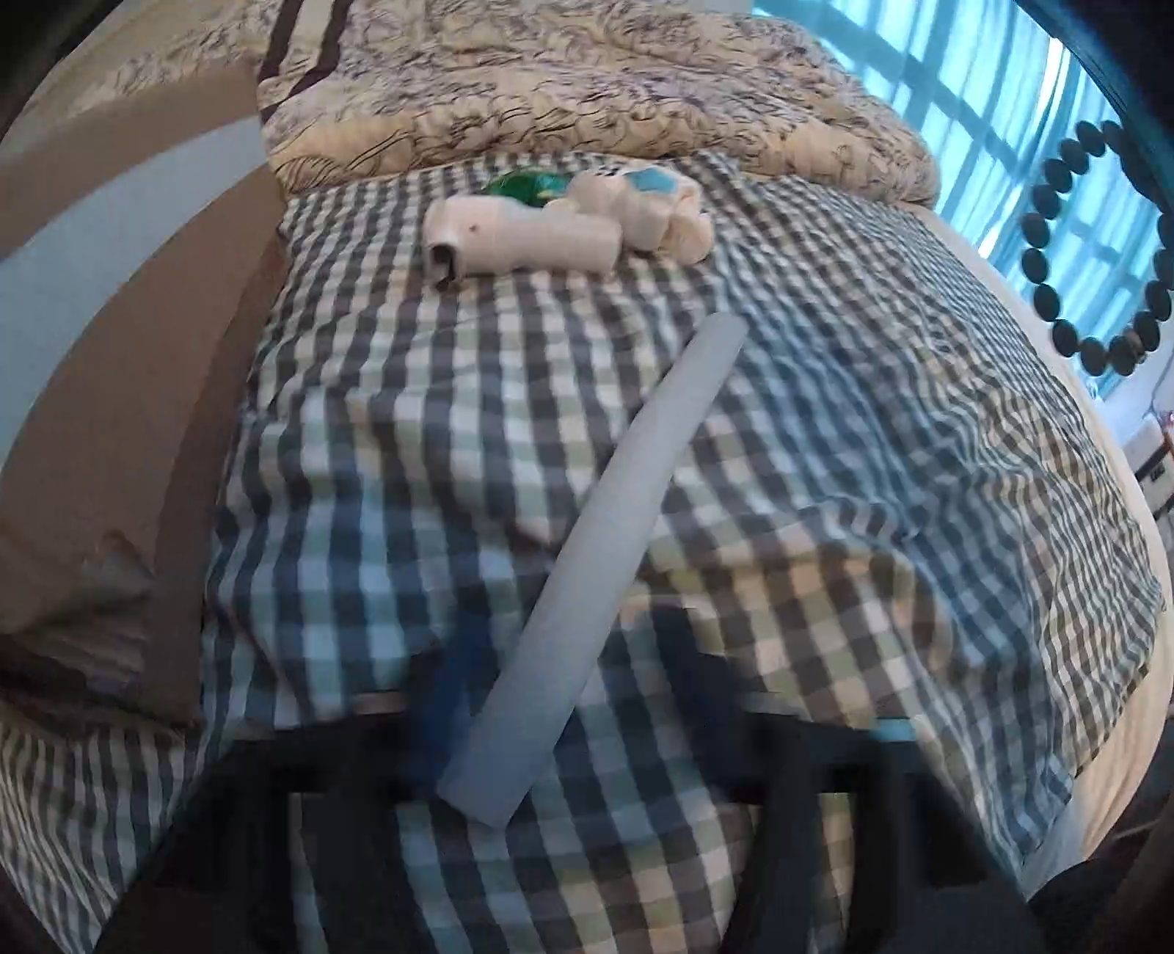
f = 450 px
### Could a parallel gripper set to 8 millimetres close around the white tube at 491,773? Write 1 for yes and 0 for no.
0

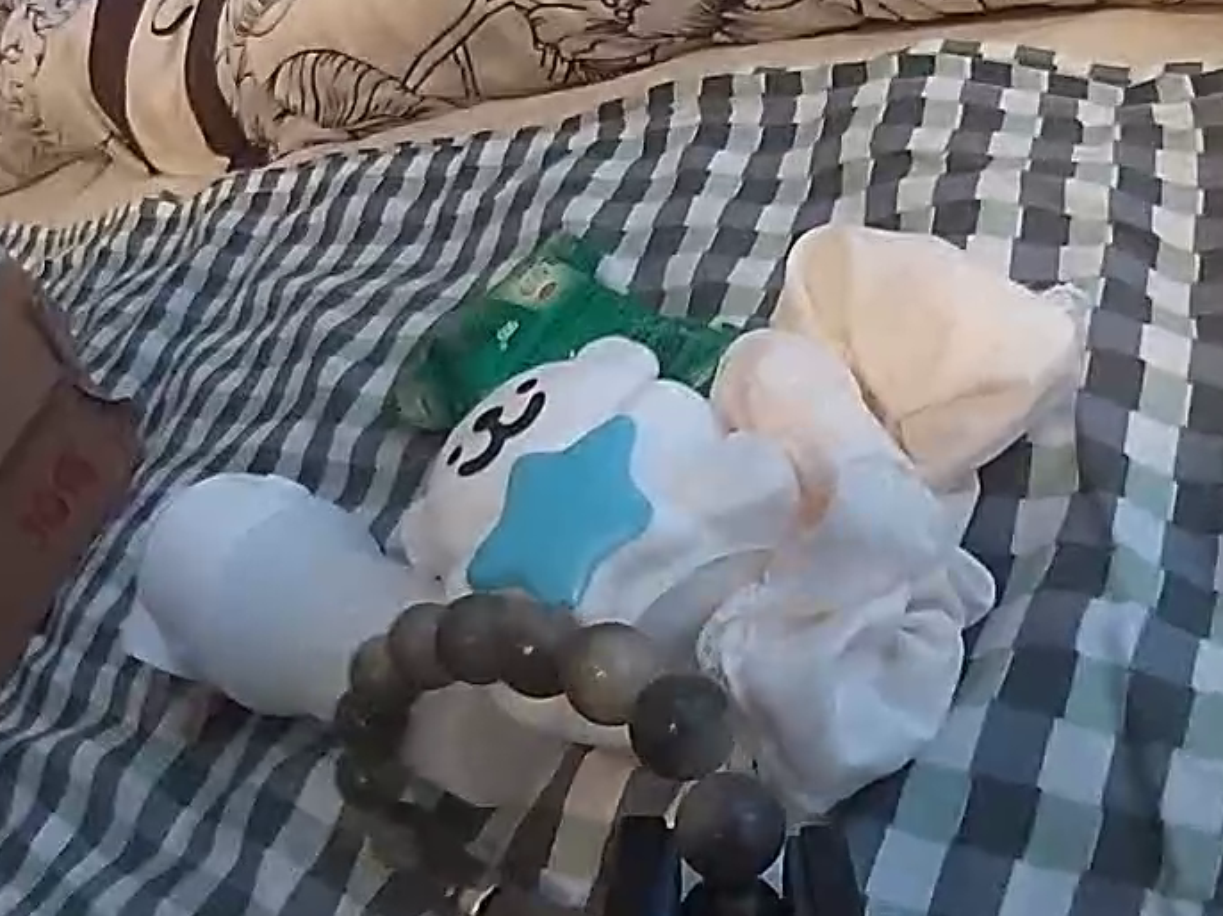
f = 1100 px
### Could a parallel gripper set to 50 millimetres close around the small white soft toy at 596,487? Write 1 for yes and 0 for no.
1

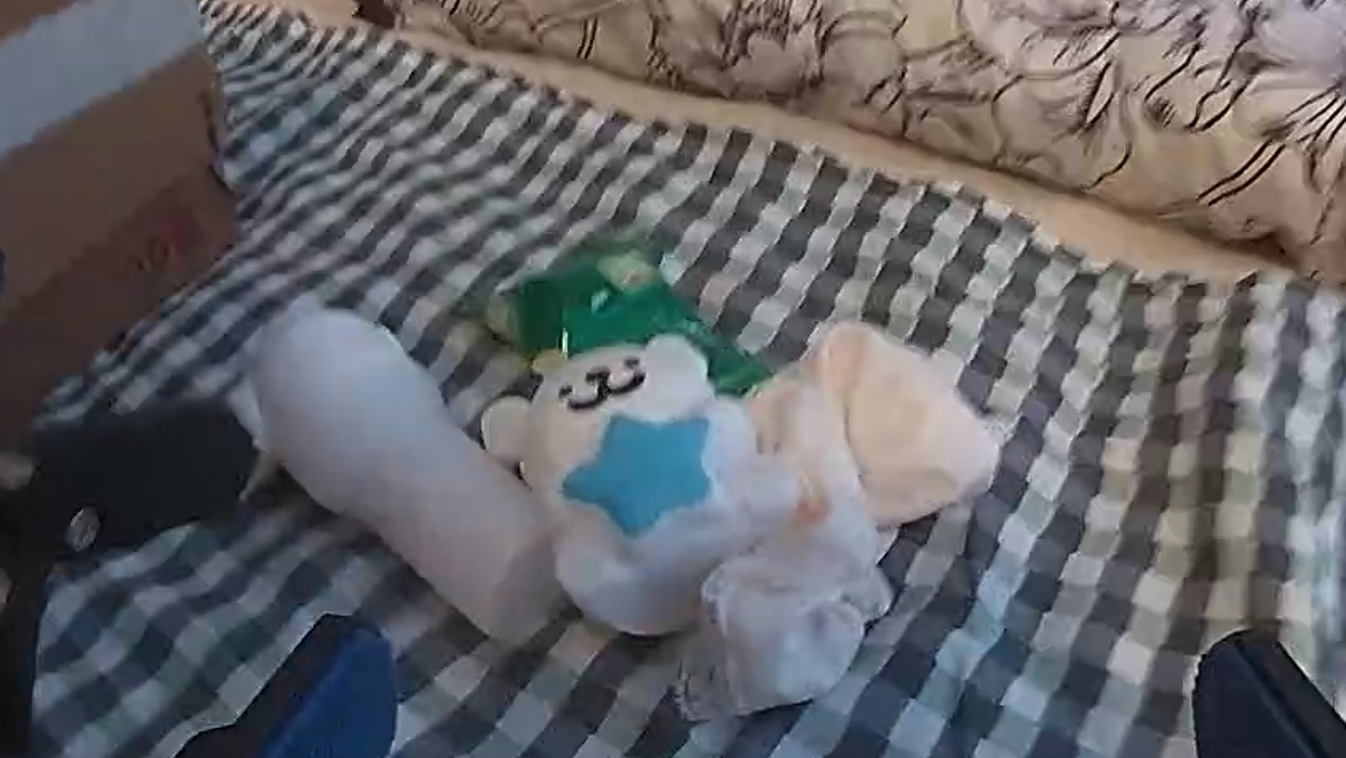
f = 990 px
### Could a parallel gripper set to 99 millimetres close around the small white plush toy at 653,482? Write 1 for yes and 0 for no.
1

